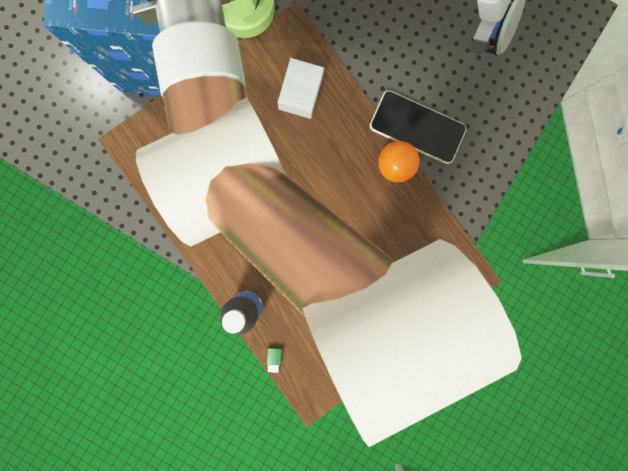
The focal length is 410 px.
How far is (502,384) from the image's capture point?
158.6 centimetres

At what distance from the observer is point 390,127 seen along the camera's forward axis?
71.7 centimetres

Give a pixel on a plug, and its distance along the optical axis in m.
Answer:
[274,359], 0.694 m

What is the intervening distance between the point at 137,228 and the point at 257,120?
482 mm

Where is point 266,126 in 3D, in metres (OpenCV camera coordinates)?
(-0.083, -0.190, 0.719)

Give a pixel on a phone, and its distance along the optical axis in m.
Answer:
[418,126], 0.719 m

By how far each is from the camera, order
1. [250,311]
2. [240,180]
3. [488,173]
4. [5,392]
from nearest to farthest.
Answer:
[240,180]
[250,311]
[488,173]
[5,392]

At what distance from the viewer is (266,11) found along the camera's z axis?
0.689 meters

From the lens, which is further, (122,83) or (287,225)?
(122,83)

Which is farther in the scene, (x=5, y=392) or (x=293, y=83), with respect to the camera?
(x=5, y=392)

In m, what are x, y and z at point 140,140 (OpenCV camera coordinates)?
(-0.301, -0.164, 0.711)

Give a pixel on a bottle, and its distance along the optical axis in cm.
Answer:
(242, 312), 57.1 cm

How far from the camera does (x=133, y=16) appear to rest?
0.503 meters

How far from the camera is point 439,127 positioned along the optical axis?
720 millimetres

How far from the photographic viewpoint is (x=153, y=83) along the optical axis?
0.661 m

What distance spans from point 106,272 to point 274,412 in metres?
0.827

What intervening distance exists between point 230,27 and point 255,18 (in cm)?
4.5

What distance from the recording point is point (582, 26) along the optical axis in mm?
745

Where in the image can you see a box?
(301, 88)

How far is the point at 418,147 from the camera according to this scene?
0.718 meters

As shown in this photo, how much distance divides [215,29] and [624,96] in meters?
1.512
